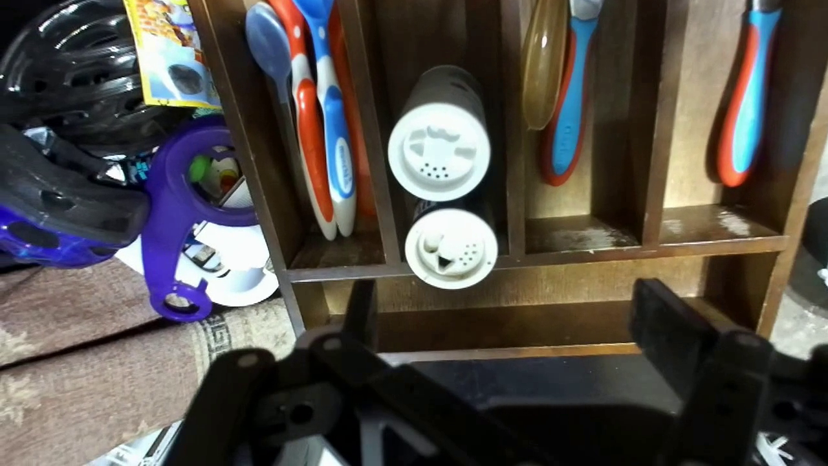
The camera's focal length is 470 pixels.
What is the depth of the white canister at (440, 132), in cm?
18.2
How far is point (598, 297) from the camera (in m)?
0.32
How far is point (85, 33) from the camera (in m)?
0.59
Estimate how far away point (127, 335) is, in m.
0.82
